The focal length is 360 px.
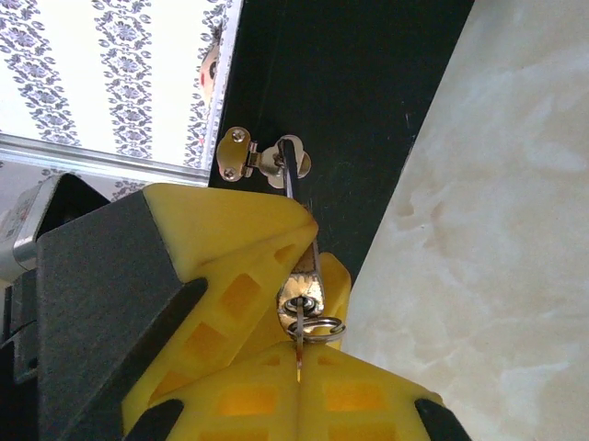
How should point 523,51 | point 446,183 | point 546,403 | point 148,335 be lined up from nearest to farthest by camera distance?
point 148,335 → point 546,403 → point 523,51 → point 446,183

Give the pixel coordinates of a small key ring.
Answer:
[317, 325]

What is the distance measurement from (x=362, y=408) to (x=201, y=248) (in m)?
0.045

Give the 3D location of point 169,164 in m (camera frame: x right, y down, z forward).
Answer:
(-0.270, -0.129, 0.780)

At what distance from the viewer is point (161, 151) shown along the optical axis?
73.5 cm

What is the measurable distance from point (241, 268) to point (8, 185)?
2.699ft

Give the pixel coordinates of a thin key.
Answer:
(299, 351)

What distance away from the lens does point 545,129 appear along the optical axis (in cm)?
10.3

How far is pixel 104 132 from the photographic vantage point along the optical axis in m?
0.682

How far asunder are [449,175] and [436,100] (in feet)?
0.119

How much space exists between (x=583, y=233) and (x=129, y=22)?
54.6cm

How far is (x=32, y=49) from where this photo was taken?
512mm

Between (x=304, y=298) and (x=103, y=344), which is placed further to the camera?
(x=304, y=298)

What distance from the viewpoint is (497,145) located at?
0.118 m

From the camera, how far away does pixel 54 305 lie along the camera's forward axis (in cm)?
7.2

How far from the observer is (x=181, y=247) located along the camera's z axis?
0.221 ft

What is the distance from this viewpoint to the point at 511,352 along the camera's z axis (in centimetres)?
10.3

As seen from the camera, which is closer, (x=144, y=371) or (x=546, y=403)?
(x=144, y=371)

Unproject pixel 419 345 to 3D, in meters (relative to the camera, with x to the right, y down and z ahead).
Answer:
(0.049, 0.047, 0.140)
